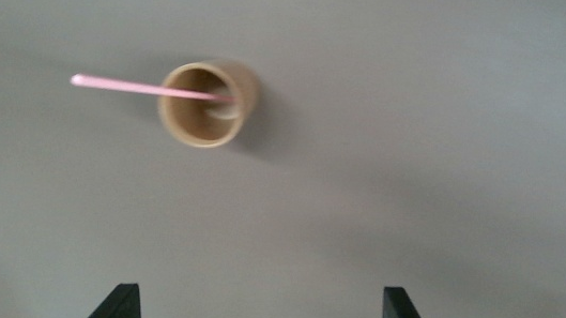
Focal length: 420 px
**Question:** What's the straight-line gap from fingertip to the tan cup at (200, 122)?
**Answer:** 329 mm.

